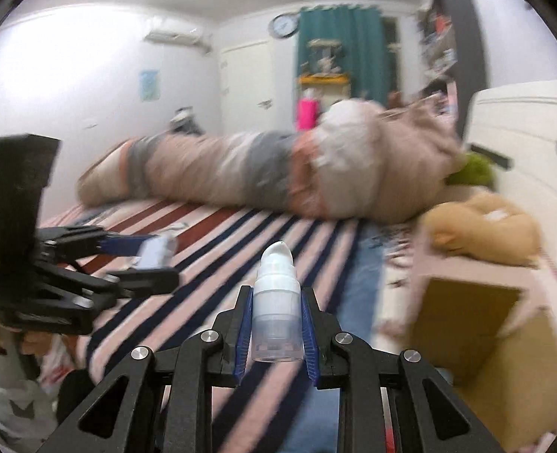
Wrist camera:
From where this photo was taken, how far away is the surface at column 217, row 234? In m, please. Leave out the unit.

0.627

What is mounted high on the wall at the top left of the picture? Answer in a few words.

an air conditioner

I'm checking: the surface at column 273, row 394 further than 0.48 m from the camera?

No

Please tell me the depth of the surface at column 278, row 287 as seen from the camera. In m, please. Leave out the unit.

0.109

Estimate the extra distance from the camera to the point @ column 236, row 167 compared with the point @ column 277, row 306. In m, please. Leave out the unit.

0.590

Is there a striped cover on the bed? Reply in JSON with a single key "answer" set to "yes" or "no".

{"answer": "yes"}

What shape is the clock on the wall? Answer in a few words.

round

